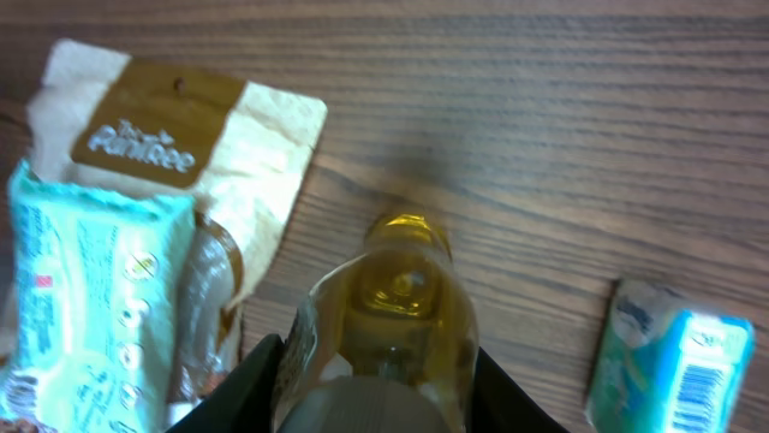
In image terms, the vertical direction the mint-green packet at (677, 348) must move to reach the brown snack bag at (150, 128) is up.
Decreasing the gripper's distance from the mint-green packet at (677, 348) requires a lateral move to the right.
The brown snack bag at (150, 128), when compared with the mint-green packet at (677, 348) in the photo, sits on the left.
